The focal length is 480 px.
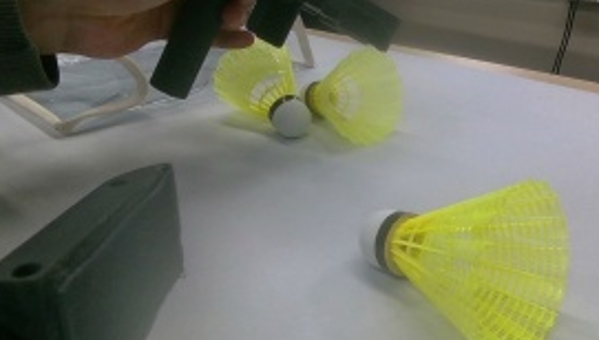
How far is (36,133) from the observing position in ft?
1.22

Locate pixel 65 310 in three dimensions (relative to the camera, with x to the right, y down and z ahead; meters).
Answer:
(-0.026, 0.016, 0.059)

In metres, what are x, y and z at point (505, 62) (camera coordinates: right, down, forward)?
(0.710, -0.370, 1.574)

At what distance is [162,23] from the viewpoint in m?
0.29

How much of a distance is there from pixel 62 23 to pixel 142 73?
4.99 inches

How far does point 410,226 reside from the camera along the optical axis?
0.632 feet

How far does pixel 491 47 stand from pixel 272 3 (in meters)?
1.51

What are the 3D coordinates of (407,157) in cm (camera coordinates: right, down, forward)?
(7.1, -0.8, 30.6)

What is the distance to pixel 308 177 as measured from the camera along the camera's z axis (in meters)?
0.29

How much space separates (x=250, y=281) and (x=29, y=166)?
0.19 meters

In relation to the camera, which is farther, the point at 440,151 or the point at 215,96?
the point at 215,96

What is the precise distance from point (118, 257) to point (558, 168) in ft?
0.93

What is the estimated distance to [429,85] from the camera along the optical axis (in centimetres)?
43.3

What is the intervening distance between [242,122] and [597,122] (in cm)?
27.1

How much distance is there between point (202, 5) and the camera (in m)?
0.28

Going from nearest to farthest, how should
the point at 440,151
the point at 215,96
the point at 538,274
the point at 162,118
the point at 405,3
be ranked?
the point at 538,274, the point at 440,151, the point at 162,118, the point at 215,96, the point at 405,3

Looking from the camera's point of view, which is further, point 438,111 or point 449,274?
point 438,111

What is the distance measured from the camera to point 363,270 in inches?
8.43

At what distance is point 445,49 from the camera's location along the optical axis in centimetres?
173.1

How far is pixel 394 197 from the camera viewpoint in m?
0.27

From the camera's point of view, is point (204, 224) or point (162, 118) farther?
point (162, 118)

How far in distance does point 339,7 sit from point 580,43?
1432mm

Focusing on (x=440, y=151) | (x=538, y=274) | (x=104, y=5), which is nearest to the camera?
(x=538, y=274)
